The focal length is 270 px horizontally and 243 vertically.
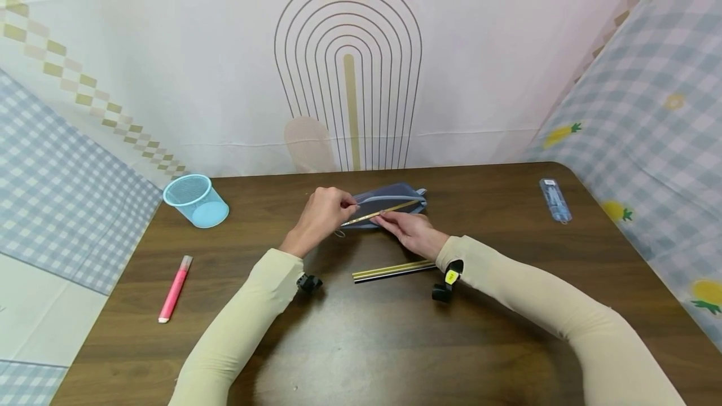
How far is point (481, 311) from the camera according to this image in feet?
1.473

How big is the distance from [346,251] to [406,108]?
337 mm

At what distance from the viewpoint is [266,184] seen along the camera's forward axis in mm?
663

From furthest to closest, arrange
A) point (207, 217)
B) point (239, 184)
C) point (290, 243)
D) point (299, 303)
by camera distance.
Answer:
point (239, 184) > point (207, 217) > point (299, 303) > point (290, 243)

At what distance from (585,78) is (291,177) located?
63.7 cm

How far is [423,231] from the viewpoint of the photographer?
443 millimetres

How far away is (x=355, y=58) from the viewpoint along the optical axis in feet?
1.477

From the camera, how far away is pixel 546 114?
1.851ft

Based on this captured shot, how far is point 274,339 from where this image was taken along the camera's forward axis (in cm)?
44.2

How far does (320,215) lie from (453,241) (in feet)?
0.694

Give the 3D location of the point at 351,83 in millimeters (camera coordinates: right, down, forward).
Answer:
(-13, -241, 489)

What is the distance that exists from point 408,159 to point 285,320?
46.9 cm

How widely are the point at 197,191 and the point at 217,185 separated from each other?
0.129 m

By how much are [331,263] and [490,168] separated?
46.9 cm

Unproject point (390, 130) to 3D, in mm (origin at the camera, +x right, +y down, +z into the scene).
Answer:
(69, -175, 582)

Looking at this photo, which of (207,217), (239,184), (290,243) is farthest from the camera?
(239,184)

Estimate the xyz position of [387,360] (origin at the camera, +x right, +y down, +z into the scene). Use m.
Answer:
(0.044, 0.272, 0.420)

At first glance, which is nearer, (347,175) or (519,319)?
(519,319)

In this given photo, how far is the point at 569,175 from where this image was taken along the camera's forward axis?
651 mm

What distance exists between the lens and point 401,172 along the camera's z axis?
69.8 cm

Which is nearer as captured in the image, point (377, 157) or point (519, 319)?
point (519, 319)

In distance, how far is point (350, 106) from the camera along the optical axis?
1.738 ft

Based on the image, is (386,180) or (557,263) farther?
(386,180)
